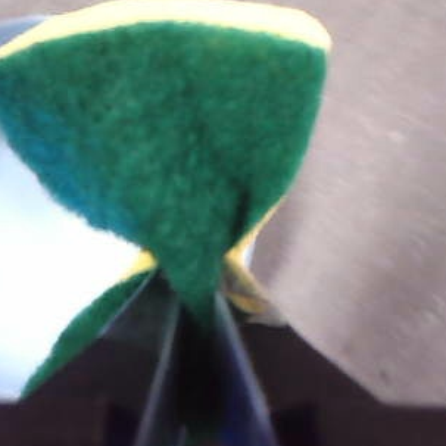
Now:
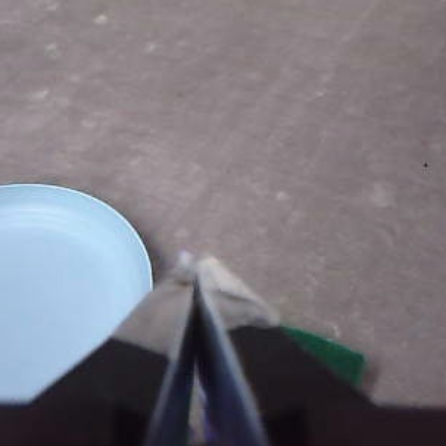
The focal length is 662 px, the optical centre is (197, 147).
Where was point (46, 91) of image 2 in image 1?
out of view
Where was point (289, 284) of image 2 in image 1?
[395, 247]
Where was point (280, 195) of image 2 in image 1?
[395, 135]
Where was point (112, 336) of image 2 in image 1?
on the gripper
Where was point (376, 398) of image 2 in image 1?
out of view
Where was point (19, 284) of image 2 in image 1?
hidden
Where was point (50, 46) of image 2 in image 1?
out of view
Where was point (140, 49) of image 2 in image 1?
out of view
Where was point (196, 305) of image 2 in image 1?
on the gripper
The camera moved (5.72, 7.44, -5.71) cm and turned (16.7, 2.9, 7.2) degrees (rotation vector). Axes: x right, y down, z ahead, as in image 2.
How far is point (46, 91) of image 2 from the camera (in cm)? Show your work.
In image 1: out of view, so can't triangulate
Estimated depth: about 62.5 cm
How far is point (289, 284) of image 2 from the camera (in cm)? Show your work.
In image 1: (395, 247)
Lens distortion: small
With the camera's turn undone = (395, 247) rotated by (-16.7, -2.9, -7.2) degrees = (399, 429)
Shift in y = 429 - 284 = 145 px
Pixels from centre = 429 - 147 = 282 px
Depth = (focal length * move down - pixels from centre * move ahead) / shift = (662 * 7.44 - 282 * (-5.71)) / 145 = (4925.28 - (-1610.22)) / 145 = 6535.5 / 145 = 45.1 cm
